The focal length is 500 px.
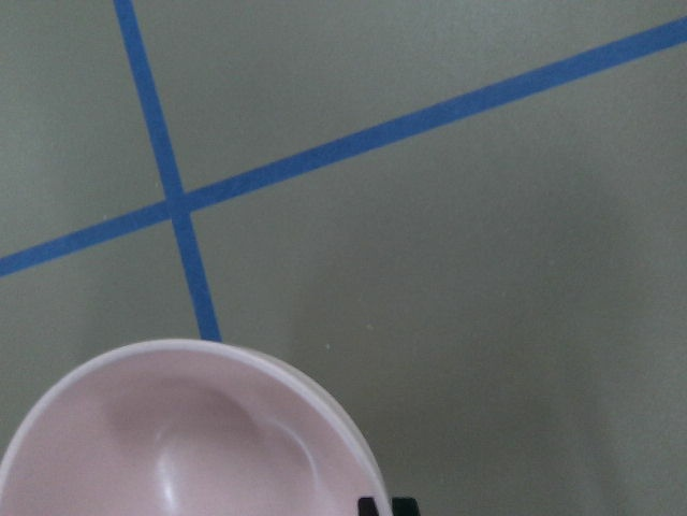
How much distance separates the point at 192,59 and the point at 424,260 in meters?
0.146

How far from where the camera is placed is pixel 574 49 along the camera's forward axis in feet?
0.669

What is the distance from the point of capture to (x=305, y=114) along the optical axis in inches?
8.79

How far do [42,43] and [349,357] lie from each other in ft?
0.738

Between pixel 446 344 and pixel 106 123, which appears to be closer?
pixel 446 344

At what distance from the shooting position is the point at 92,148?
0.245 meters

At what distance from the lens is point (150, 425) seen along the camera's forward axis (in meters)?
0.200

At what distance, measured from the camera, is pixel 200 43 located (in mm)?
237

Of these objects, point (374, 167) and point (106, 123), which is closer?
point (374, 167)

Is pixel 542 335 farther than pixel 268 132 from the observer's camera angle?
No

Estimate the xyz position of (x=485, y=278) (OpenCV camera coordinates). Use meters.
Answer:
(0.058, 0.009, 0.206)

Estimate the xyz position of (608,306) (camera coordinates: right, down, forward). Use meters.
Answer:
(0.108, 0.021, 0.203)

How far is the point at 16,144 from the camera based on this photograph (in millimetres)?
255

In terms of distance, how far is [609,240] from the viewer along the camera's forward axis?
0.204 meters

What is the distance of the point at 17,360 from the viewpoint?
24.8 centimetres

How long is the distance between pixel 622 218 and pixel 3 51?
314mm

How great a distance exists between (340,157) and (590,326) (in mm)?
127

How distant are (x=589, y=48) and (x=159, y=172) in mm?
197

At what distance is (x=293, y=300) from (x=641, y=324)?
14.5cm

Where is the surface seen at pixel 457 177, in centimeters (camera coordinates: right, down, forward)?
(4.8, -3.3, 21.0)

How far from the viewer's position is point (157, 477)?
205mm
